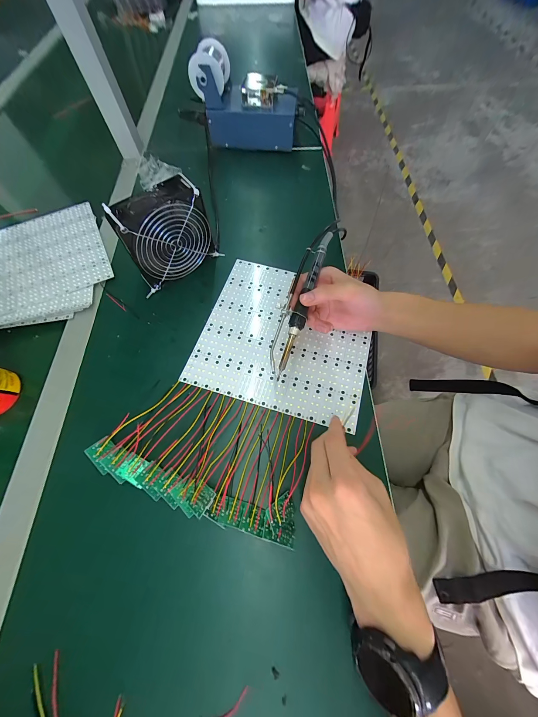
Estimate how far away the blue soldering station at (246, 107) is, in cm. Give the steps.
Opposite edges: (215, 38), (215, 147)
Physical size ≈ 21.5 cm
Apparent size = 147 - 38 = 109 px
Focal length ≈ 260 px
Depth = focal length * physical size / apparent size = 260 * 21.5 / 109 = 51.3 cm
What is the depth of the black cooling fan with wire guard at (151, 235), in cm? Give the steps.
Opposite edges: (145, 191), (188, 275)
Physical size ≈ 13.6 cm
Apparent size = sqrt((188 - 145)^2 + (275 - 191)^2) = 94 px
Depth = focal length * physical size / apparent size = 260 * 13.6 / 94 = 37.6 cm
